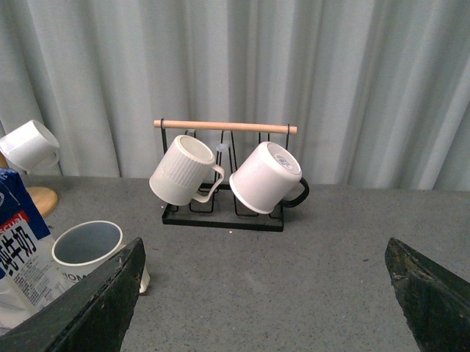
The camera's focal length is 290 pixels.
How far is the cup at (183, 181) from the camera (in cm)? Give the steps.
Real span: about 11.8 cm
Endpoints: (169, 203), (207, 146)
Apparent span = sqrt((207 - 169)^2 + (203 - 146)^2) = 69 px
Depth = focal length * real span / apparent span = 290 * 11.8 / 69 = 49.6 cm
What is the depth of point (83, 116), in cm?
61.6
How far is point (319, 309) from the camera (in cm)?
39.7
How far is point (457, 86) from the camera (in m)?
0.566
